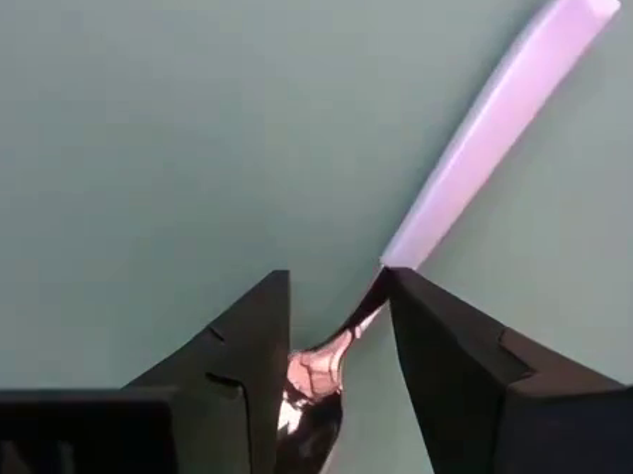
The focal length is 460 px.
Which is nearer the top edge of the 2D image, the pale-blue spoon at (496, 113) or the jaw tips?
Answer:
the pale-blue spoon at (496, 113)
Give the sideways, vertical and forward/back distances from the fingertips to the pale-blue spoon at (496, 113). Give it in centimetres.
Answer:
right: 3.6 centimetres, up: 4.0 centimetres, forward: 2.3 centimetres
